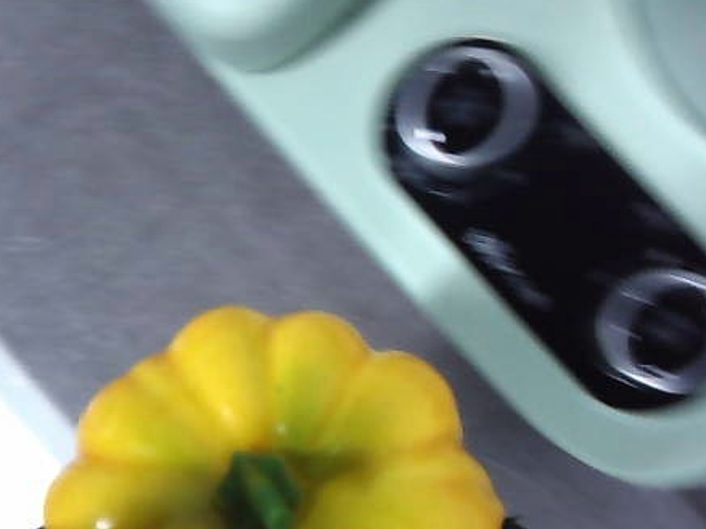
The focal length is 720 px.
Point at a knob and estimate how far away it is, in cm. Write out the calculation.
Pixel: (468, 102)
Edge pixels: (437, 52), (493, 164)
Apparent size = √((493 − 437)² + (164 − 52)²) = 125 px
Actual size ≈ 3.5 cm
Distance from the camera = focal length × actual size / apparent size = 720 × 3.5 / 125 = 20.2 cm
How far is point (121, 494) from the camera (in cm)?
11.5
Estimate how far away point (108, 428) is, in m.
0.120
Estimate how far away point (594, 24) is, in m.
0.215
